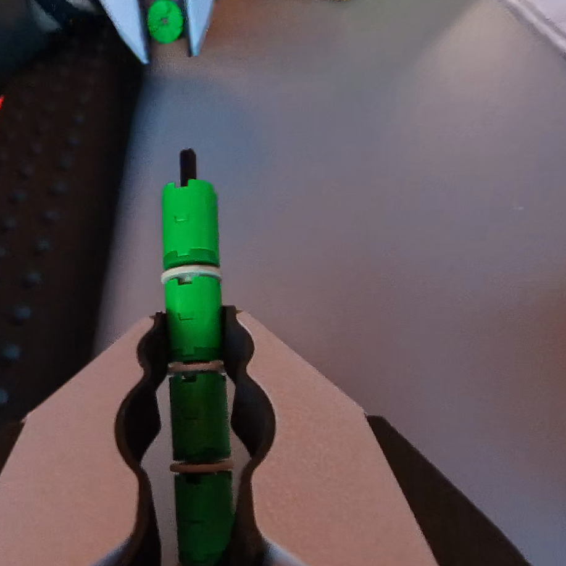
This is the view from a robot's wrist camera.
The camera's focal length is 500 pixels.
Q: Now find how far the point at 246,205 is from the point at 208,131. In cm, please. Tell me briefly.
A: Measured in 3D, the distance from the point at 208,131 to the point at 246,205 is 7.6 centimetres.
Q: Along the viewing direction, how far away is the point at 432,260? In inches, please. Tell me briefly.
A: Measured from the camera, the point at 432,260 is 9.0 inches away.
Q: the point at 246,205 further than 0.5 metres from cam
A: no
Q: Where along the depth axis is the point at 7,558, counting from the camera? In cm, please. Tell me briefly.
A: From where the picture was taken, the point at 7,558 is about 5.9 centimetres away.
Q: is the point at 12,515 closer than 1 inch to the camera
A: no
